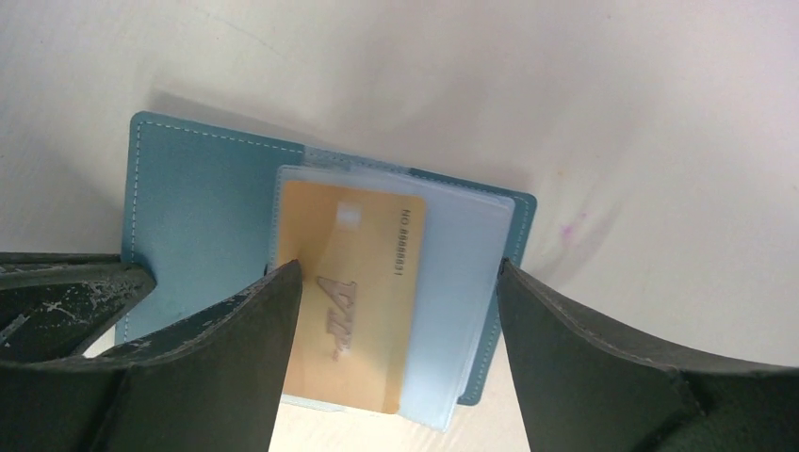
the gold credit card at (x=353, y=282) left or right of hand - Left.
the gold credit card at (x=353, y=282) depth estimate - 15.6 centimeters.
